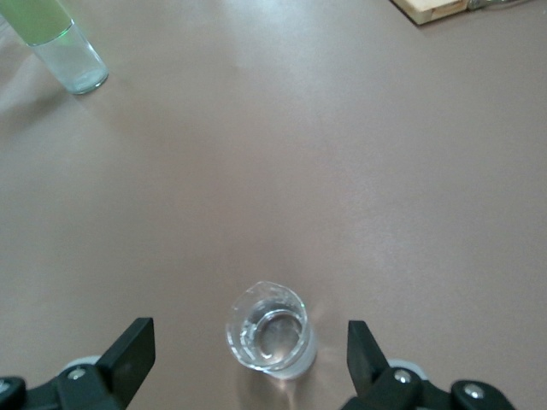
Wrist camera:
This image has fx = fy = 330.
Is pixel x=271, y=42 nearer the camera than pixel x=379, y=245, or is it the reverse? pixel x=379, y=245
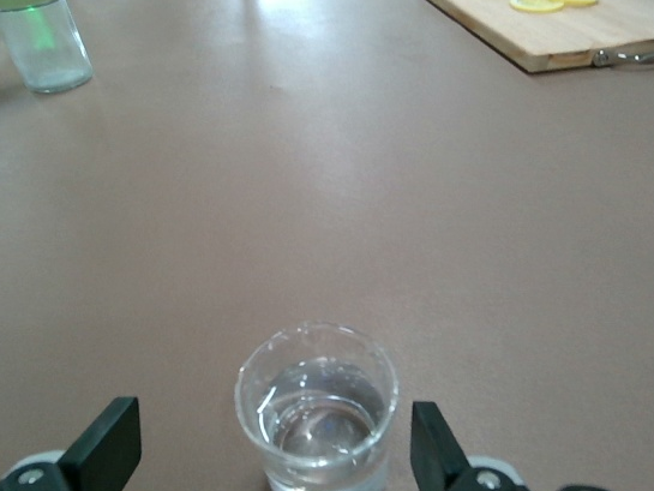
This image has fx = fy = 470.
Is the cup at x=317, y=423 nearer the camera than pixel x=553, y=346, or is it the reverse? cup at x=317, y=423
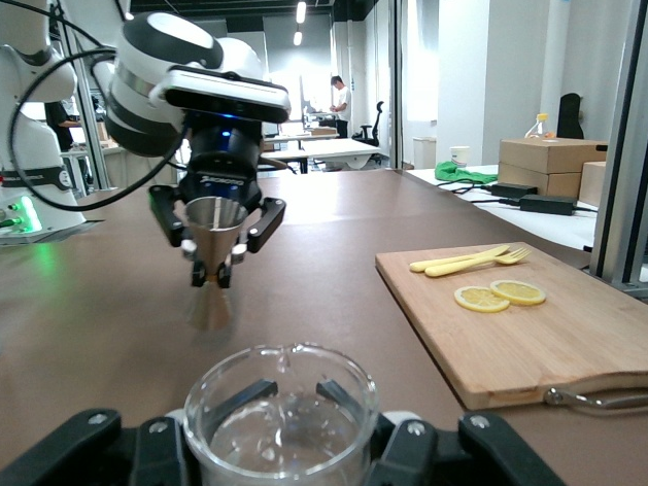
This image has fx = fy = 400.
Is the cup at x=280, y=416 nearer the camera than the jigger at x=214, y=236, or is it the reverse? cup
